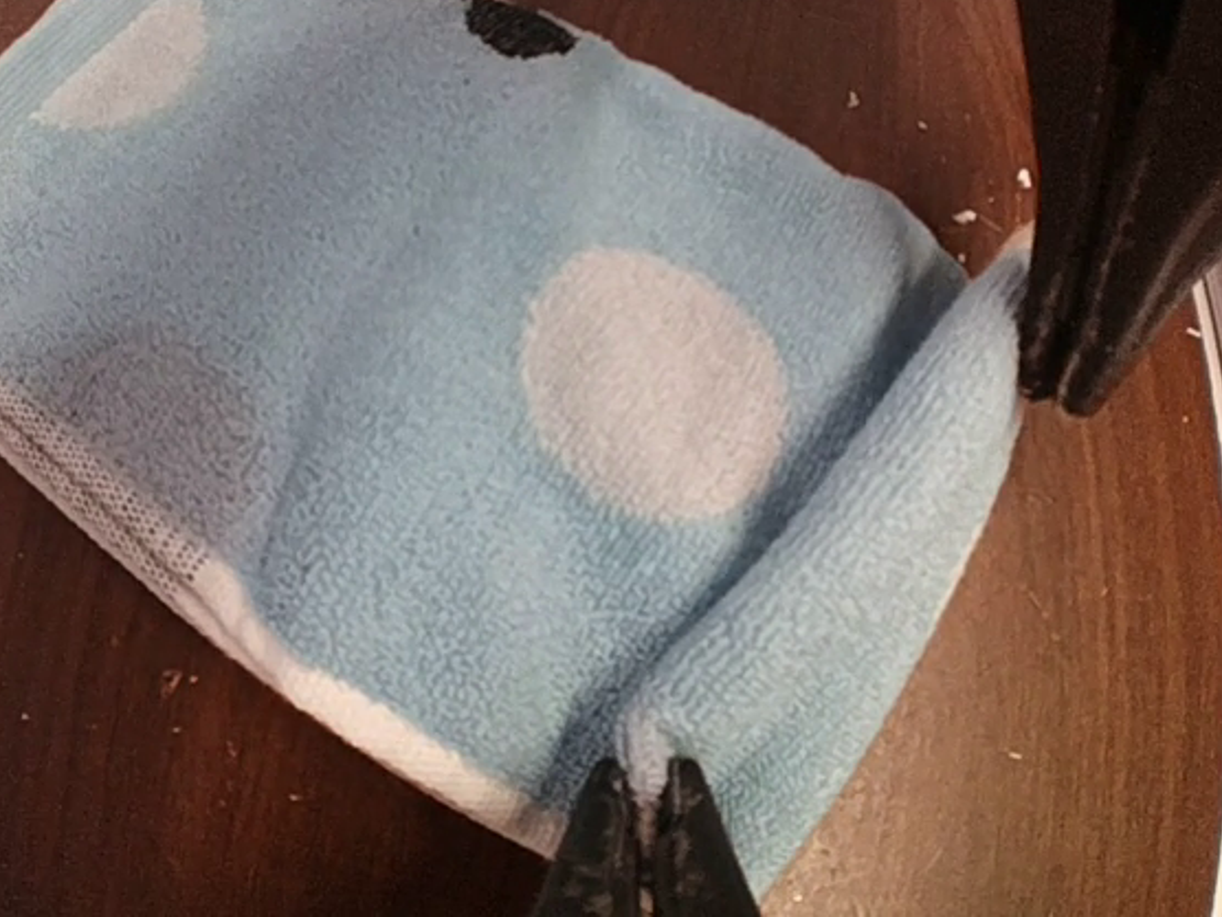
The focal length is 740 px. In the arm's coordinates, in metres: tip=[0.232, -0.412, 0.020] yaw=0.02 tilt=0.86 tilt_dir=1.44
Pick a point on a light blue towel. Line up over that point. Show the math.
Light blue towel: at (563, 427)
Spot straight below the gripper: (635, 789)
Offset right in the picture ≈ -0.014 m
Offset up in the picture ≈ 0.052 m
Picture right, in the arm's axes = (cos(yaw), sin(yaw)) = (cos(0.02), sin(0.02)) = (1.000, 0.020)
Picture up, in the arm's axes = (-sin(yaw), cos(yaw)) = (-0.020, 1.000)
Move = offset right × picture right + offset up × picture up = -0.014 × (1.000, 0.020) + 0.052 × (-0.020, 1.000) = (-0.015, 0.052) m
Target = tip + move = (0.232, -0.412) + (-0.015, 0.052) = (0.217, -0.360) m
Length of the move = √((-0.015)² + 0.052²) = 0.054 m
Lined up before moving (within 0.02 m)? 0.054 ≥ 0.02, so no
